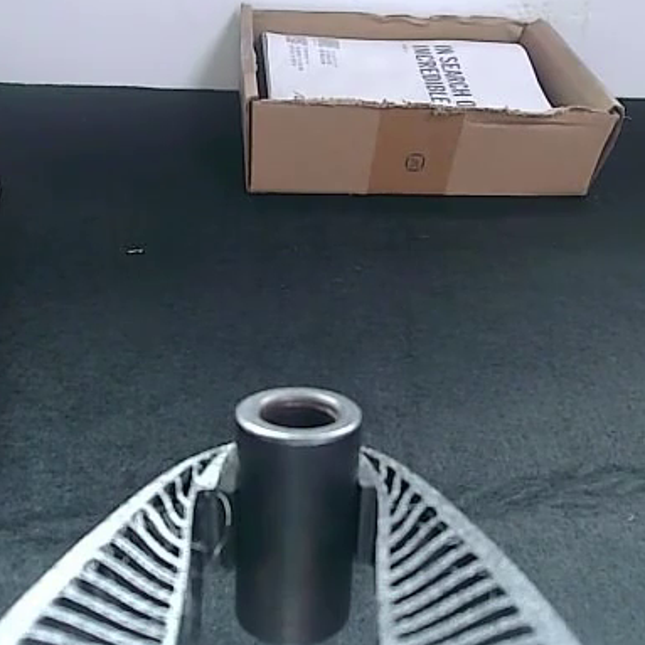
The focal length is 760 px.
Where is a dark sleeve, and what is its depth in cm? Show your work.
Location: (297, 536)
Opposite edges: (289, 644), (301, 387)
Size in pixels = √((301 - 289)² + (644 - 387)²) = 257 px
Actual size ≈ 4.3 cm
Depth = focal length · actual size / size in pixels = 760 · 4.3 / 257 = 12.7 cm
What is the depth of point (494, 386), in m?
0.31
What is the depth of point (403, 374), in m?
0.31
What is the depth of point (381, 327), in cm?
33.1
